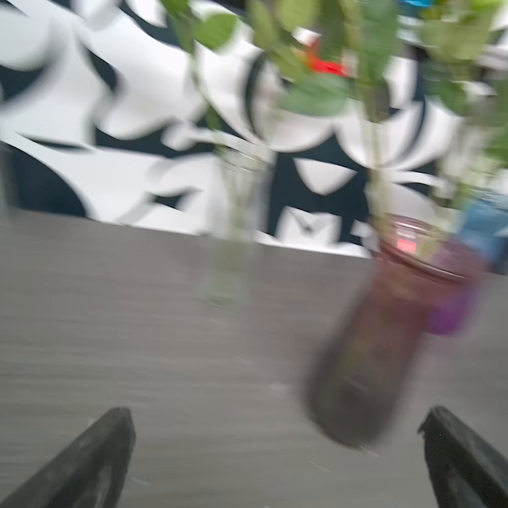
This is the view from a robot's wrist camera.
The gap from the gripper tips to the vase at (419, 282) is around 21 cm.
